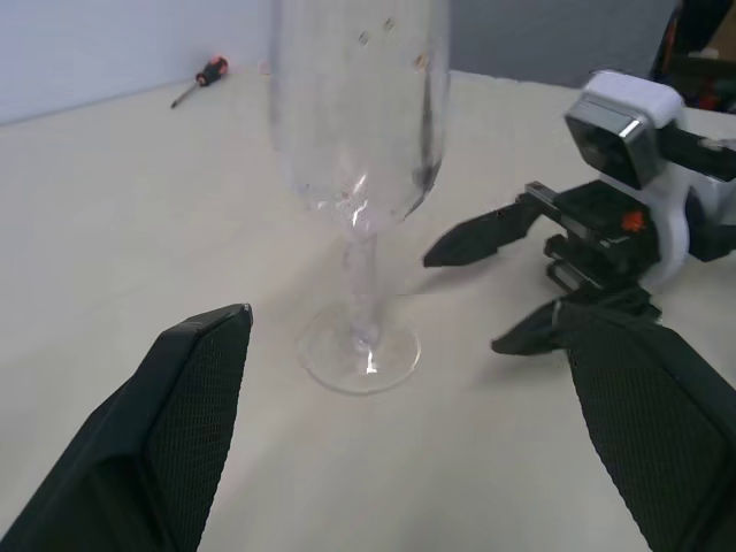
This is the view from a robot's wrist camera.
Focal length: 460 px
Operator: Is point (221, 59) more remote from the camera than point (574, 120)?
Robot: yes
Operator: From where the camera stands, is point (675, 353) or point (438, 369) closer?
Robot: From the camera's viewpoint, the closer of point (675, 353) and point (438, 369) is point (675, 353).
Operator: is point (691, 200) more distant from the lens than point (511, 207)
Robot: no
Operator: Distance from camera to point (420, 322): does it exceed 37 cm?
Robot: no
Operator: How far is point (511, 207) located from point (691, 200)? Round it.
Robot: Taking depth into account, point (511, 207) and point (691, 200) are 9 cm apart.
